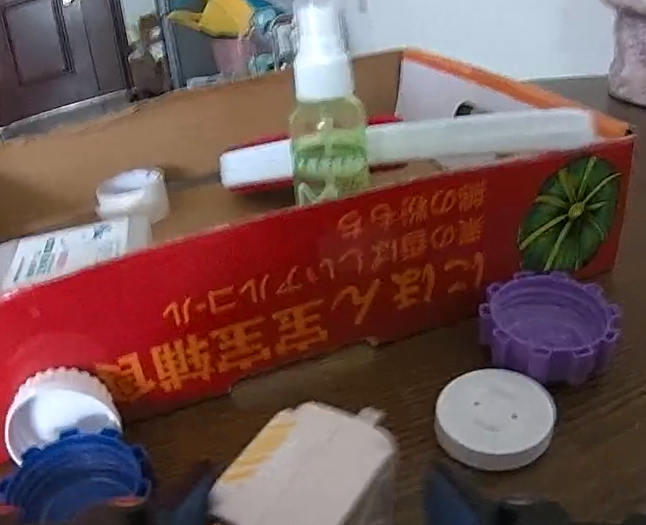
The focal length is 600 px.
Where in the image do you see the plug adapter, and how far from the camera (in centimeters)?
(307, 506), 11.8 centimeters

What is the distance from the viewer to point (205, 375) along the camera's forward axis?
214 millimetres

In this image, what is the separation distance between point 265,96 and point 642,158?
28.3cm

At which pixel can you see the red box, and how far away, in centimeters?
(250, 307), 20.6 centimeters

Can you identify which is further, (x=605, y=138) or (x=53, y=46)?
(x=53, y=46)

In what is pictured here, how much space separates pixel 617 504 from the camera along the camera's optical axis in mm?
161

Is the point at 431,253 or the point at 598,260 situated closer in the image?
the point at 431,253

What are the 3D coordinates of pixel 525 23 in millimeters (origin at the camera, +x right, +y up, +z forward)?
(392, 478, 1062)

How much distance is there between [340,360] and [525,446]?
0.283 feet

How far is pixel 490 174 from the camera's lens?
215 mm

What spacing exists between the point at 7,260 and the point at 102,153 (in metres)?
0.151

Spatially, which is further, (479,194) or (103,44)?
(103,44)

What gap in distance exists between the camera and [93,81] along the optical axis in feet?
14.222

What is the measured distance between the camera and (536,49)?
1.054 meters

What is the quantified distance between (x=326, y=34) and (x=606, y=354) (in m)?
0.162

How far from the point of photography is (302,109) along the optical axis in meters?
0.238

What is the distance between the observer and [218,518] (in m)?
0.116

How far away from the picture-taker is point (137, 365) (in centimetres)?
20.1

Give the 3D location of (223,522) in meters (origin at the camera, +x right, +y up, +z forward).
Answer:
(-0.021, -0.055, 0.117)
